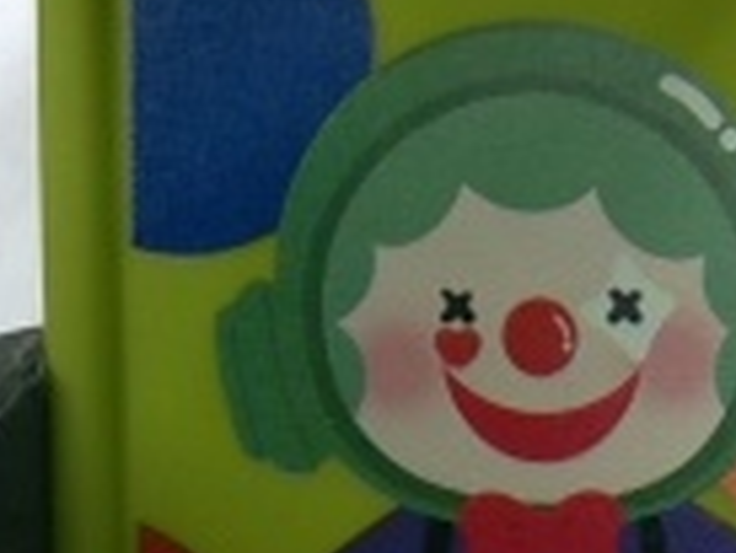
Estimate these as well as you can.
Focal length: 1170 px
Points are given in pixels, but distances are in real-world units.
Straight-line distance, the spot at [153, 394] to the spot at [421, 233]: 2 cm.
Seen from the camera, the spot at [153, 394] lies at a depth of 8 cm.
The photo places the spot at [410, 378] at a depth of 8 cm.
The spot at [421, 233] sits 8 cm from the camera.
